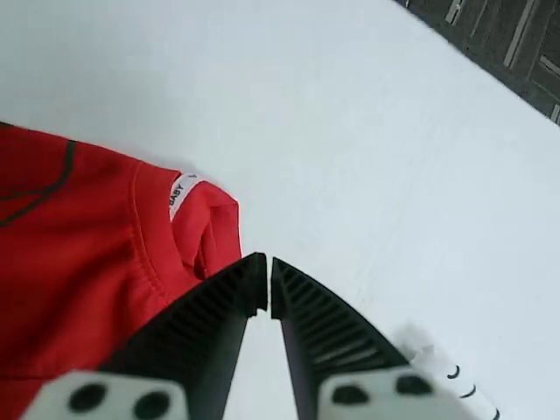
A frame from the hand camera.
Checking: how far is the spot at pixel <250, 88> from my camera right now?
1: 4.9 cm
2: 14.5 cm
3: 24.8 cm
4: 8.4 cm
-> 3: 24.8 cm
Compute the depth of the spot at pixel <81, 318> in camera coordinates.
1: 14.5 cm
2: 21.0 cm
-> 2: 21.0 cm
If I'm looking through this camera, how far away is the spot at pixel <499, 310>?
1: 18.3 cm
2: 43.2 cm
3: 28.1 cm
-> 3: 28.1 cm
Let me know the depth of the spot at pixel <203, 129>.
1: 5.8 cm
2: 23.9 cm
3: 11.8 cm
4: 2.9 cm
-> 2: 23.9 cm
Depth comparison between the spot at pixel <296, 299> and the spot at pixel <329, 22>: which is farther?
1: the spot at pixel <329, 22>
2: the spot at pixel <296, 299>
-> 1: the spot at pixel <329, 22>
What is the distance between the camera and the spot at pixel <350, 323>?
1: 20.6 cm
2: 9.6 cm
-> 2: 9.6 cm
The spot at pixel <203, 129> and the spot at pixel <350, 323>: distance?
1: 80.6 cm
2: 17.2 cm
3: 28.8 cm
4: 48.1 cm
-> 2: 17.2 cm
What's the as-the-crow-flies distance from the spot at pixel <250, 88> to the spot at pixel <329, 22>?
1: 7.2 cm
2: 12.8 cm
3: 22.7 cm
4: 40.2 cm
-> 1: 7.2 cm
